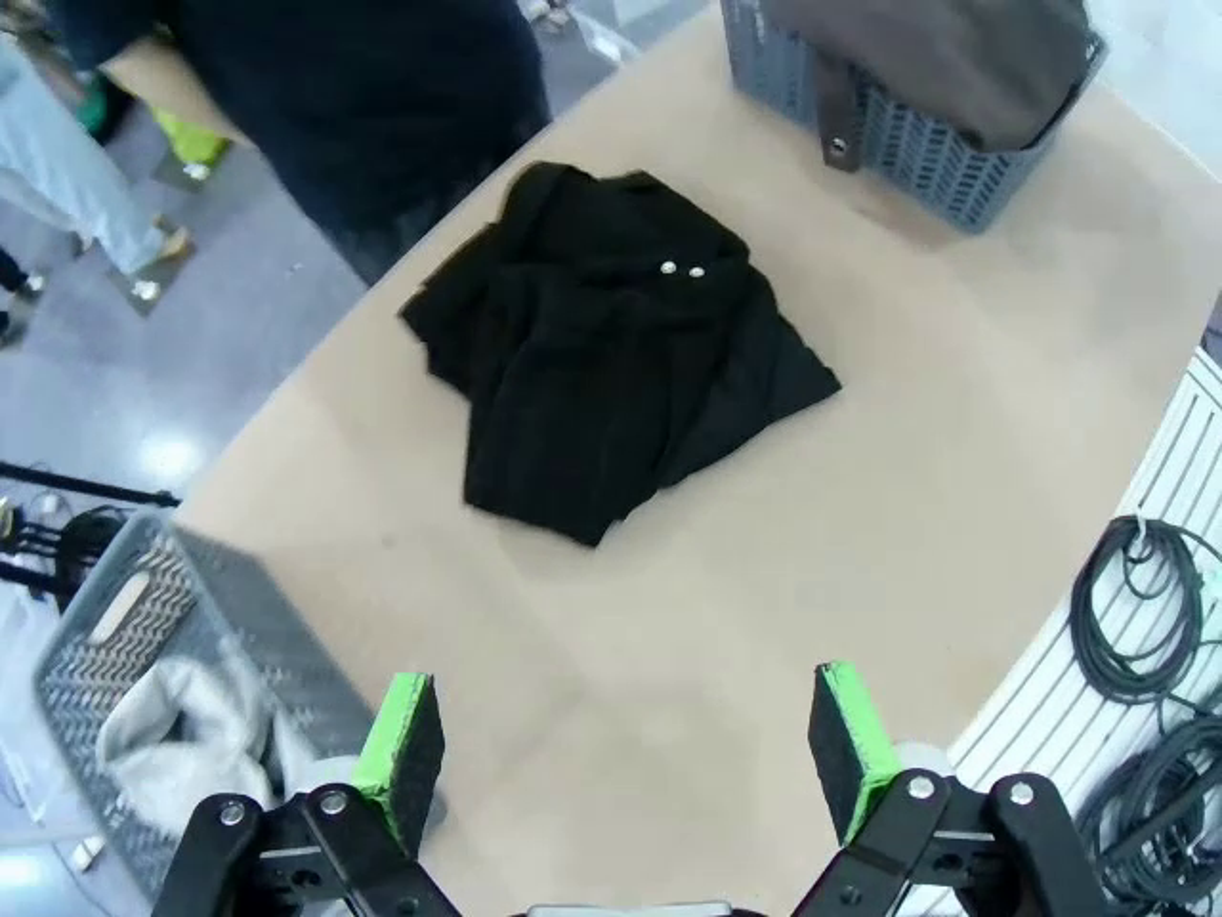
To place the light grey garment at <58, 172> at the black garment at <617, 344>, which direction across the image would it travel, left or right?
right
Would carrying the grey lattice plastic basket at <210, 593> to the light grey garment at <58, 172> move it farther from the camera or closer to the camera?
farther
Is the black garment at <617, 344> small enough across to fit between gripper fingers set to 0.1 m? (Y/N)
N
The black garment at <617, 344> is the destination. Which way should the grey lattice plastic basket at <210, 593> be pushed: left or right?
right
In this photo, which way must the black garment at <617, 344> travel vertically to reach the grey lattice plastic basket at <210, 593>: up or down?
down
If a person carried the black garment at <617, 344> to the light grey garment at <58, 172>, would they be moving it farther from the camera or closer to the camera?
farther
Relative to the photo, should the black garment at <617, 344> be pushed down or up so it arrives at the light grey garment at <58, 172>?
up
